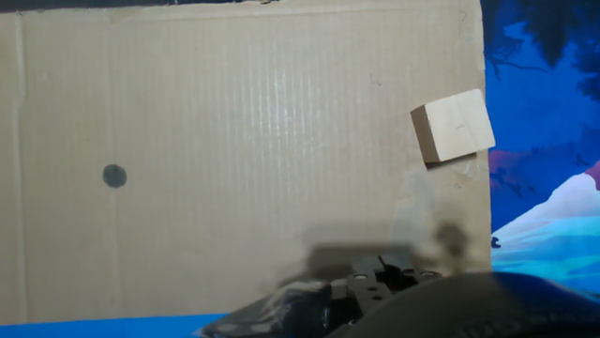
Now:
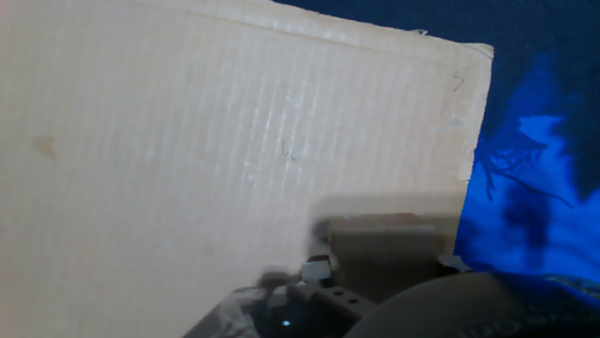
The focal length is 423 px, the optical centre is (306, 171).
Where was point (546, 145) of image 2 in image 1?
[523, 40]
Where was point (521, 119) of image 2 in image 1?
[504, 28]
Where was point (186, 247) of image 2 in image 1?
[329, 151]
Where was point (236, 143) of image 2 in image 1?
[343, 83]
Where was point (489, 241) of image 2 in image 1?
[505, 104]
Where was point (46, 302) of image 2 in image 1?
[255, 205]
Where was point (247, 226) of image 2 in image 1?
[362, 130]
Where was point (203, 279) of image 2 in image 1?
[344, 167]
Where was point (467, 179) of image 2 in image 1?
[483, 69]
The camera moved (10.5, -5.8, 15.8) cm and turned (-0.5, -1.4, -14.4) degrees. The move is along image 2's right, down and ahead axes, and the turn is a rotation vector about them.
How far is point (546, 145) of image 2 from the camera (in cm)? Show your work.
In image 1: (523, 40)
Lens distortion: small
With the camera's turn undone = (523, 40) rotated by (0.5, 1.4, 14.4) degrees = (563, 95)
Parallax in y = 95 - 145 = -50 px
Pixels from centre = 95 - 171 = -76 px
Depth = (focal length * move down - pixels from centre * move ahead) / parallax = (423 * (-5.8) - (-76) * 15.8) / (-50) = (-2453.4 - (-1200.8)) / (-50) = -1252.6 / (-50) = 25.1 cm
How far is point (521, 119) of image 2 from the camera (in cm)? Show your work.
In image 1: (504, 28)
Lens distortion: small
With the camera's turn undone = (504, 28) rotated by (0.5, 1.4, 14.4) degrees = (548, 78)
Parallax in y = 78 - 119 = -41 px
Pixels from centre = 78 - 171 = -93 px
Depth = (focal length * move down - pixels from centre * move ahead) / parallax = (423 * (-5.8) - (-93) * 15.8) / (-41) = (-2453.4 - (-1469.4)) / (-41) = -984 / (-41) = 24.0 cm
